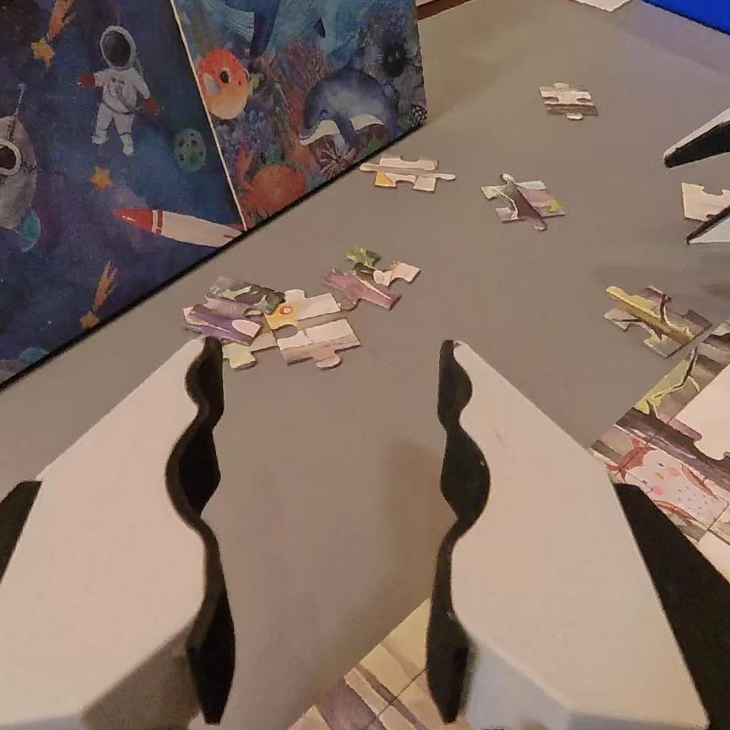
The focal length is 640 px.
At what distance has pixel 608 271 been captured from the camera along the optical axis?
29.9 cm

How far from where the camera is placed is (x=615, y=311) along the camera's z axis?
27.9 centimetres

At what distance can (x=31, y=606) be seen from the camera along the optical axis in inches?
2.76

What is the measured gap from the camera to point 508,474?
9.4cm

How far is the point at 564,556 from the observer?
0.263 feet

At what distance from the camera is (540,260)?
0.991 feet
